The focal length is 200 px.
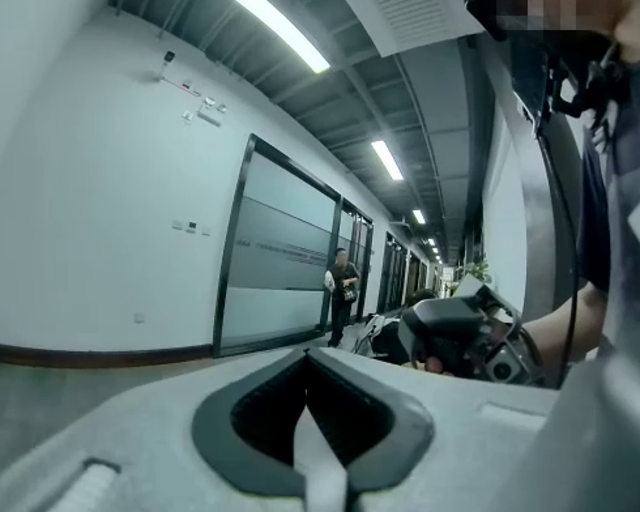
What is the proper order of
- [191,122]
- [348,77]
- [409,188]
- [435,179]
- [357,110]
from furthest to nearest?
[409,188]
[435,179]
[357,110]
[348,77]
[191,122]

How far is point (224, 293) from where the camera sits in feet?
6.419

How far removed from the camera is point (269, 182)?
2424 millimetres

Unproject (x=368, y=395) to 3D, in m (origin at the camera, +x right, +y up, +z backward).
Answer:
(0.019, -0.052, -0.064)

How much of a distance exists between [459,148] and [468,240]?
3.366 m

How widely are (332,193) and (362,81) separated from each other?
1.886 meters

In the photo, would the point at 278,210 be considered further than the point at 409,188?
No

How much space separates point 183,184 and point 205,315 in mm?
1330

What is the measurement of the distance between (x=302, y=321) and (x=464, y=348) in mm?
3140

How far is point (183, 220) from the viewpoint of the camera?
5.198 feet

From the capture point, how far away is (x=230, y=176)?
76.47 inches

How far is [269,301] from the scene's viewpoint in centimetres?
253.6

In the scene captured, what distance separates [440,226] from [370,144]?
3567mm

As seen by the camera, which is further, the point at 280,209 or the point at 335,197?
the point at 335,197

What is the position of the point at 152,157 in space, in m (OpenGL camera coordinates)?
(-1.461, 0.877, -1.276)

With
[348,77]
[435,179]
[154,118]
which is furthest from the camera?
[435,179]

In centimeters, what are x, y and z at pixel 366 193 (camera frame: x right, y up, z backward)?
(117.4, 155.5, -478.3)

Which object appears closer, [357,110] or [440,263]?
[357,110]

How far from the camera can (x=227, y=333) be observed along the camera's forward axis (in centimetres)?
204.5

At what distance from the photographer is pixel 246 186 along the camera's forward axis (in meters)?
2.149

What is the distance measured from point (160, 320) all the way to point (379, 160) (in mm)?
4150

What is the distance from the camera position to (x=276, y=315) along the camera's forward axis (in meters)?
2.632

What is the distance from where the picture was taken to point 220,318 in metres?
1.918
